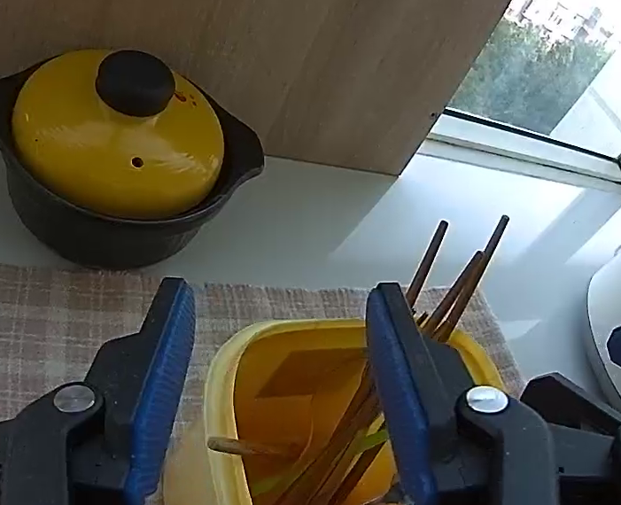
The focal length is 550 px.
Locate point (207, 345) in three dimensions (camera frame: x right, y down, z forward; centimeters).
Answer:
(-6.8, 6.4, 36.0)

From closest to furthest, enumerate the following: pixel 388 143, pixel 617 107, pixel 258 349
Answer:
pixel 258 349, pixel 388 143, pixel 617 107

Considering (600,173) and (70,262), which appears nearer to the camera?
(70,262)

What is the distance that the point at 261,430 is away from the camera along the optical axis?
30.1 cm

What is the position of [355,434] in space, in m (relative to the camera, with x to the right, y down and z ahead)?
(0.023, 0.090, 0.258)

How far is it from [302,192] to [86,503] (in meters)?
0.451

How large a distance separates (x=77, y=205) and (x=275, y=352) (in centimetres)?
15.0

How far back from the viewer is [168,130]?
325 millimetres

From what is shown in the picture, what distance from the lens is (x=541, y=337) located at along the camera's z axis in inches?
20.81

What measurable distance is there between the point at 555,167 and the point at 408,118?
1.318 feet

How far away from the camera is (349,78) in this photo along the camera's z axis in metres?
0.473

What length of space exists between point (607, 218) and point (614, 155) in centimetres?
20.0

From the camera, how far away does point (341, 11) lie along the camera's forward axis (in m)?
0.415

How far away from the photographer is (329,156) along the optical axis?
21.43 inches

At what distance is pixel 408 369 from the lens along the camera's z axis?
9.3 cm

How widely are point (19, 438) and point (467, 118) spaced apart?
73.0cm

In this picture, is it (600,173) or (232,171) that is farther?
(600,173)

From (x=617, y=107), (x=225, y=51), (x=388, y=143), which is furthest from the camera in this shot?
(x=617, y=107)

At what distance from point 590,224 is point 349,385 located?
2.037 feet

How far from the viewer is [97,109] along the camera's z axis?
0.990 feet

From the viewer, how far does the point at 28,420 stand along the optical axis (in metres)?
0.074

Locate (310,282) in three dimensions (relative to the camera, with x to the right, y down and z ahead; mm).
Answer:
(0, 24, 441)
